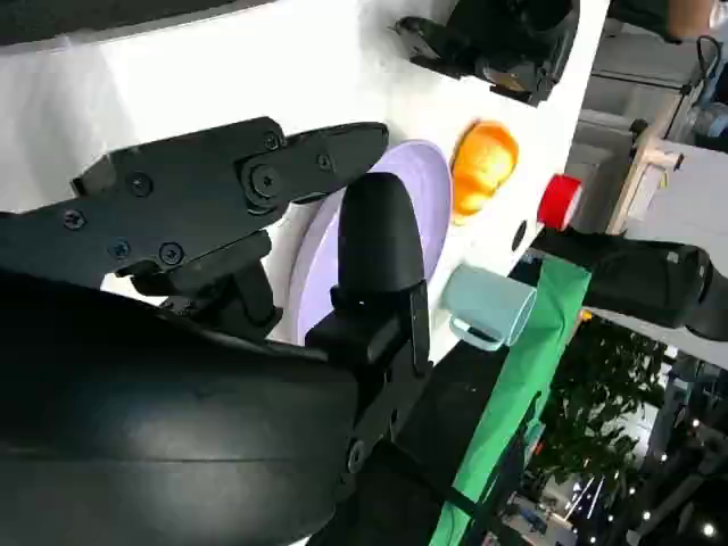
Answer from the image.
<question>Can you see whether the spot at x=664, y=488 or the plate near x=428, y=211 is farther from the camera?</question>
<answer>spot at x=664, y=488</answer>
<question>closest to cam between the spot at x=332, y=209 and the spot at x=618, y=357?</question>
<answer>spot at x=332, y=209</answer>
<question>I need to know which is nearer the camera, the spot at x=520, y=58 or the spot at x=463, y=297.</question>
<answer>spot at x=520, y=58</answer>
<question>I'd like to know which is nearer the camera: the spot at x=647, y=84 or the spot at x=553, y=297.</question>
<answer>spot at x=553, y=297</answer>
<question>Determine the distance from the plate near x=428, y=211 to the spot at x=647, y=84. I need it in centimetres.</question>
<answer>228.6</answer>
